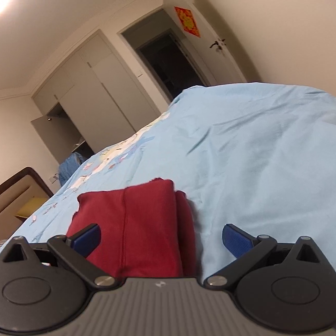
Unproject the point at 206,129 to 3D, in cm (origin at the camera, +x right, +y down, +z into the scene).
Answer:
(8.5, -8.6, 41.8)

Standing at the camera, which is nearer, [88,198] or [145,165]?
[88,198]

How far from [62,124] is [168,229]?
4029 mm

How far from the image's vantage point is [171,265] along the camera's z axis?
144 mm

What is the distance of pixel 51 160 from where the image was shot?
9.416ft

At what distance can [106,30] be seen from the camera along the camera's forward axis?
2443mm

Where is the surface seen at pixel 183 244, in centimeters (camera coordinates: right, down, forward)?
(1.5, 7.0, 16.5)

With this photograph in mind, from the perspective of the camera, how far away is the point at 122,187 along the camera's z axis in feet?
1.494

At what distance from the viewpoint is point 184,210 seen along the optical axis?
0.198 meters

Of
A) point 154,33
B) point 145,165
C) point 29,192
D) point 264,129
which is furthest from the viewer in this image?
point 154,33

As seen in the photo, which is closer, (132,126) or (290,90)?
(290,90)

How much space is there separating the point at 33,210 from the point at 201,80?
4.015m

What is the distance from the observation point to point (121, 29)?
2.434 meters

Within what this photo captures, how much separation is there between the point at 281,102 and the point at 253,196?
0.729 ft

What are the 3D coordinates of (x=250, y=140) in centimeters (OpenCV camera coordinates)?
(11.2, -3.8, 24.3)

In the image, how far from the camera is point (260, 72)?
195.8cm

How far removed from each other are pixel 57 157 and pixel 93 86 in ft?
4.551

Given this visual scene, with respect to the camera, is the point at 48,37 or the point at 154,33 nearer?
the point at 48,37

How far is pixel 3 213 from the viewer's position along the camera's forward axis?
4.828ft

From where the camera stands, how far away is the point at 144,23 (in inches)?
103.07

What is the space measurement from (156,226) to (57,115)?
13.459 ft

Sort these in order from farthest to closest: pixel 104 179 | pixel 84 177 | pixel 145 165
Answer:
1. pixel 84 177
2. pixel 104 179
3. pixel 145 165

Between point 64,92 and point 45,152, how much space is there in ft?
3.694
